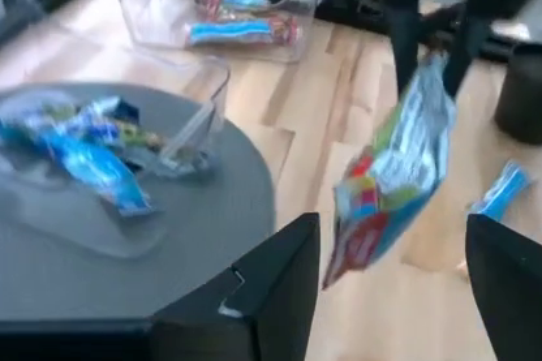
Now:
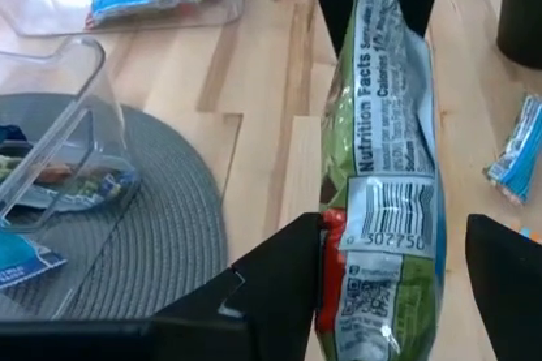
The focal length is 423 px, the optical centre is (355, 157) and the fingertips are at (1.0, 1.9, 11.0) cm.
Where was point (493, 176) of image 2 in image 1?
[473, 210]
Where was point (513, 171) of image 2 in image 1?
[489, 209]
